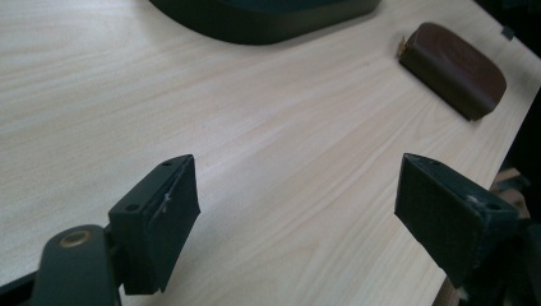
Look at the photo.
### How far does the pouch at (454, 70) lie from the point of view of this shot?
Approx. 26 centimeters

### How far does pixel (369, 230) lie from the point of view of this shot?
Approx. 17 centimeters

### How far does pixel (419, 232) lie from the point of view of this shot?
Approx. 9 centimeters

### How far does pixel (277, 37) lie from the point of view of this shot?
Approx. 22 centimeters

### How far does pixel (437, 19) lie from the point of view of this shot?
Approx. 38 centimeters

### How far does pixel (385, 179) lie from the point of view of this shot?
Approx. 20 centimeters

